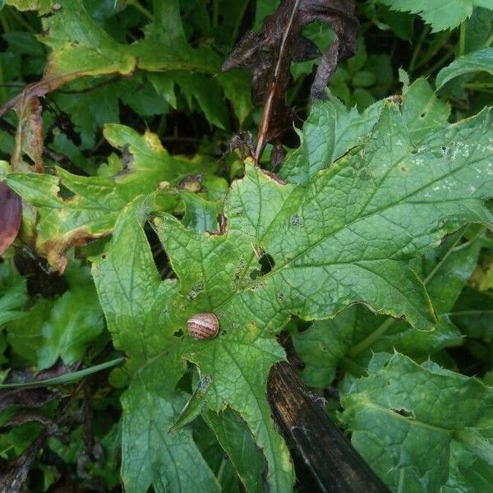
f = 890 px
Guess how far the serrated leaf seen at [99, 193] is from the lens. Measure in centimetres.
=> 83.4cm
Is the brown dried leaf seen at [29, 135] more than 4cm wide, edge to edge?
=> No
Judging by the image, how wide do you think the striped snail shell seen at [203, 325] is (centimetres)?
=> 2.2cm
